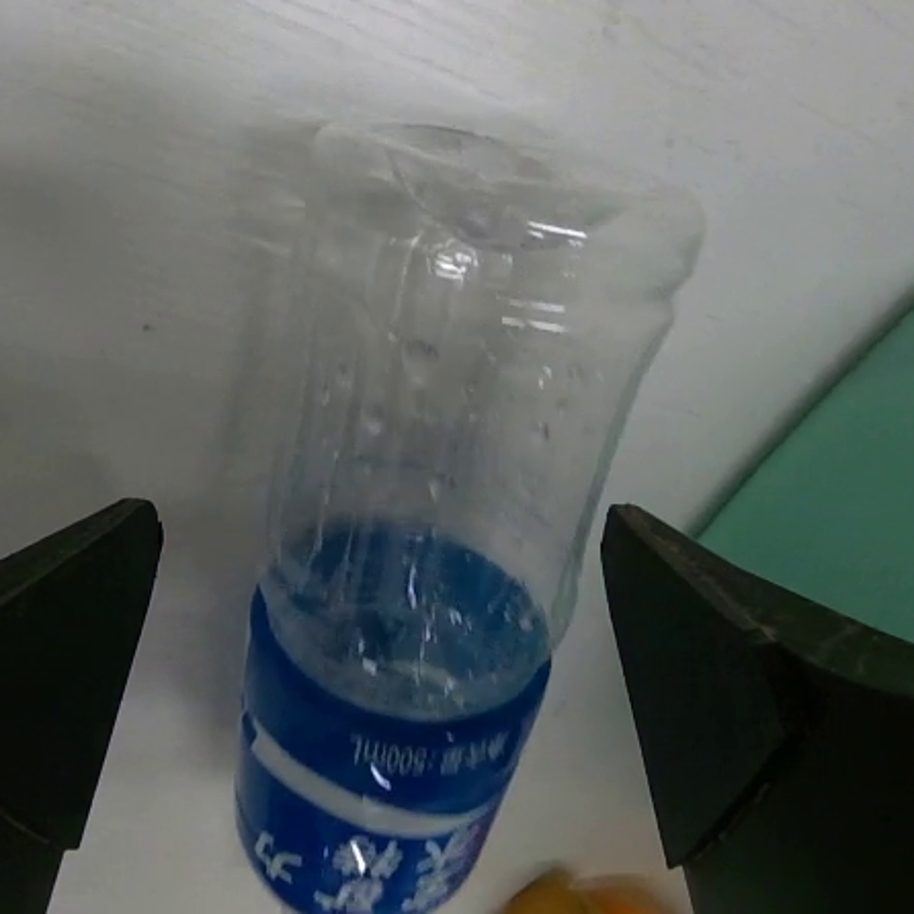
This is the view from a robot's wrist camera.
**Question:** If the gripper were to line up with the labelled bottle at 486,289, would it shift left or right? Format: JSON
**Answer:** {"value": "right"}

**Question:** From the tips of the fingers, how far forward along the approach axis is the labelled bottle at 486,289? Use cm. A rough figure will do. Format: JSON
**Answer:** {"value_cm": 5}

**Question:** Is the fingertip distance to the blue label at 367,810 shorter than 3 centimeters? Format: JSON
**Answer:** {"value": false}

